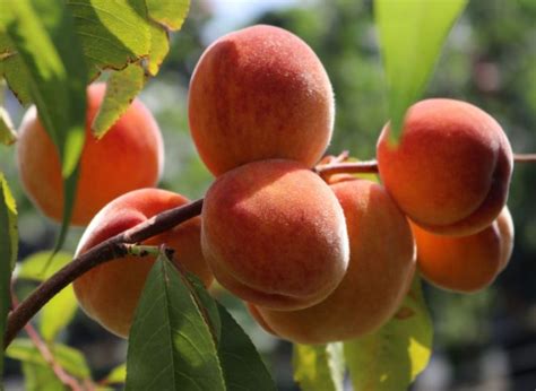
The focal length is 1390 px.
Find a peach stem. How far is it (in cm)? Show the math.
Pixel: (94, 260)
Opposite edges: (6, 328), (200, 199)
Size in pixels = sqrt((200 - 6)**2 + (328 - 199)**2) = 233 px
Physical size ~ 9.7 cm
Distance = focal length * physical size / size in pixels = 1390 * 9.7 / 233 = 57.9 cm
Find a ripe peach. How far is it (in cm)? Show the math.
Pixel: (362, 276)
Opposite edges: (312, 342), (397, 207)
Size in pixels = sqrt((397 - 312)**2 + (342 - 207)**2) = 160 px
Physical size ~ 7.2 cm
Distance = focal length * physical size / size in pixels = 1390 * 7.2 / 160 = 62.5 cm
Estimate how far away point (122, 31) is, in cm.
58.4
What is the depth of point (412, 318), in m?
0.733
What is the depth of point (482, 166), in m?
0.627
